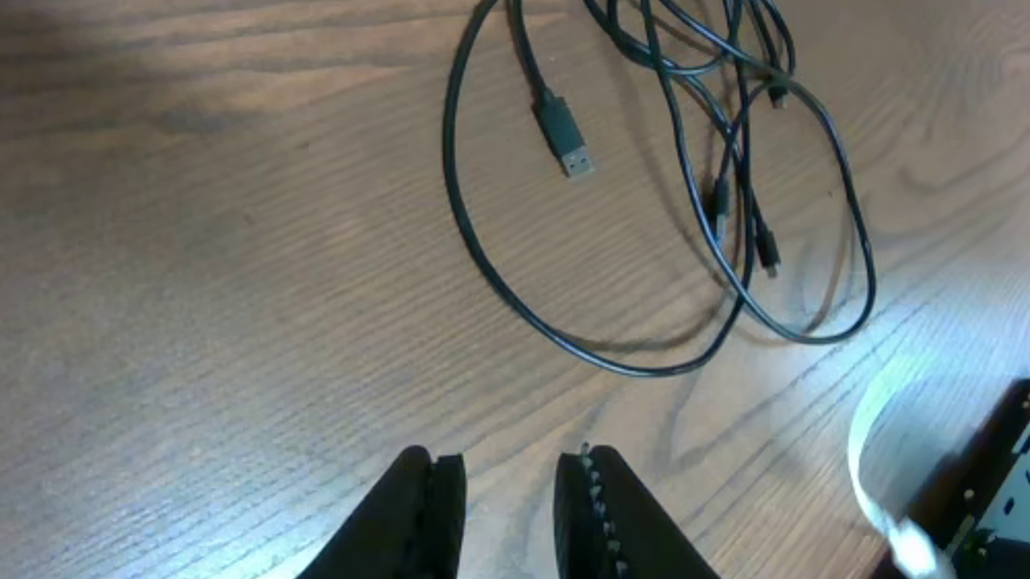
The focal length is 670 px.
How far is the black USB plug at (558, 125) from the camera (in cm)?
33.5
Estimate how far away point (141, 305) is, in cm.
23.2
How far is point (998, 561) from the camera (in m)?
0.39
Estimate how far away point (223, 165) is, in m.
0.25
